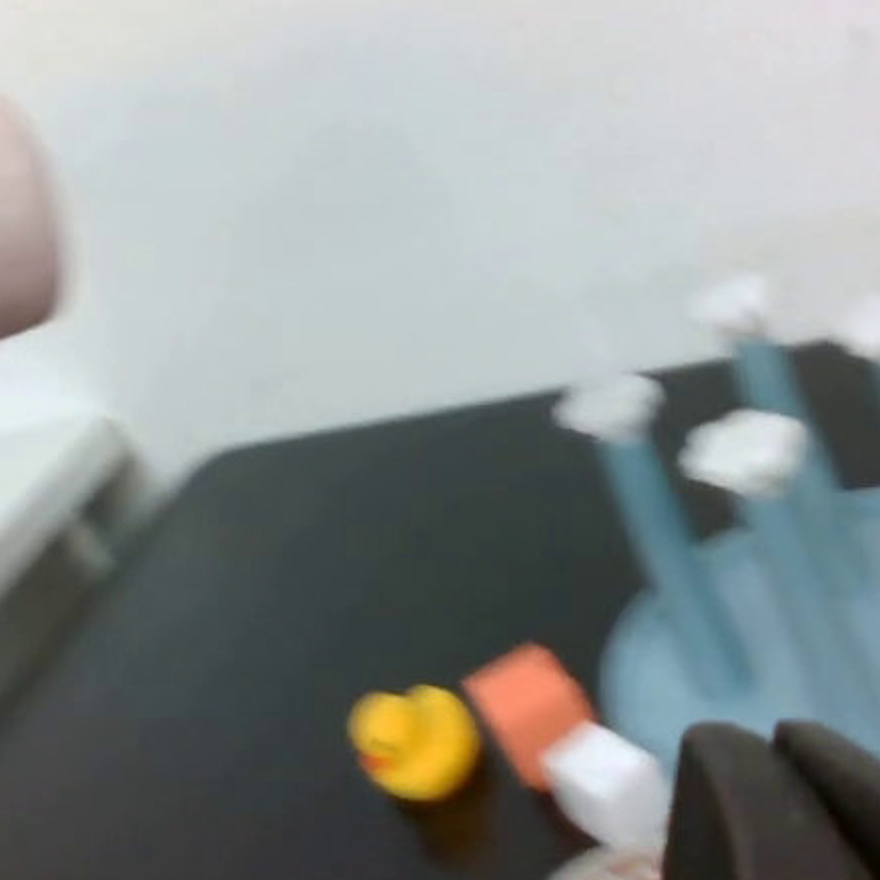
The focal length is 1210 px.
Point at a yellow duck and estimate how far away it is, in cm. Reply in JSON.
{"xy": [413, 742], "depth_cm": 49.4}
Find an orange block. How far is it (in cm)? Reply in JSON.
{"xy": [524, 698], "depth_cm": 46.9}
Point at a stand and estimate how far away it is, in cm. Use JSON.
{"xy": [724, 644], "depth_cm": 45.5}
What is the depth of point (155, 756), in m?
0.641
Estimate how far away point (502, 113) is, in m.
0.688
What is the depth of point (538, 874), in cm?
45.1
